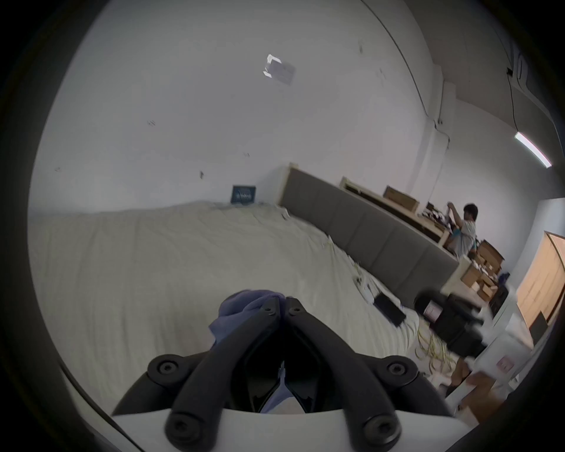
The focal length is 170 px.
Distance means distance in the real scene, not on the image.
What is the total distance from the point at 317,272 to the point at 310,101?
3.936ft

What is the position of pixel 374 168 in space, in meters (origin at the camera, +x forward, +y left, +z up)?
(2.039, -1.293, 0.816)

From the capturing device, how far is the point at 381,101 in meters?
1.413

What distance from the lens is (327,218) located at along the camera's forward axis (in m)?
0.893

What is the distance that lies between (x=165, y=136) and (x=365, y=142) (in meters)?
1.934

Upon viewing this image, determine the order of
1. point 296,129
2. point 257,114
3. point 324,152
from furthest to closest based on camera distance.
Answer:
point 324,152
point 296,129
point 257,114

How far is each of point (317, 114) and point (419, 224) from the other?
1.184m

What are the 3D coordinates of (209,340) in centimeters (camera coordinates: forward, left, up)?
(31.6, 17.8, -27.7)

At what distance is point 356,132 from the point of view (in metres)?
1.468

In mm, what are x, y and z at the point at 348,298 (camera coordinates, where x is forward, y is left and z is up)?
(565, -247, -273)

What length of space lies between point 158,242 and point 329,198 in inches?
33.41

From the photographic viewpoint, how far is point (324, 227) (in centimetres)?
91.3

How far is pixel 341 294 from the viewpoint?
57.5cm

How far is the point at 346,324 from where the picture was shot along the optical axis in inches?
18.13

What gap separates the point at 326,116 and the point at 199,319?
1.536 meters

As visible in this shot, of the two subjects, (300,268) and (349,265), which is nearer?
(300,268)

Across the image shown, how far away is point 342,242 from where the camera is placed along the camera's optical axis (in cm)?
82.4

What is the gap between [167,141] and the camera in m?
0.675

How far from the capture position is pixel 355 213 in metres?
0.760

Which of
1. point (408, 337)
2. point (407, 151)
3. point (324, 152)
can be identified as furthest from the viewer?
point (407, 151)

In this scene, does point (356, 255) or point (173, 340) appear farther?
point (356, 255)

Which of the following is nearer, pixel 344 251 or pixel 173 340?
pixel 173 340

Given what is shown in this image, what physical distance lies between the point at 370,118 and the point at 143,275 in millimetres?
2253
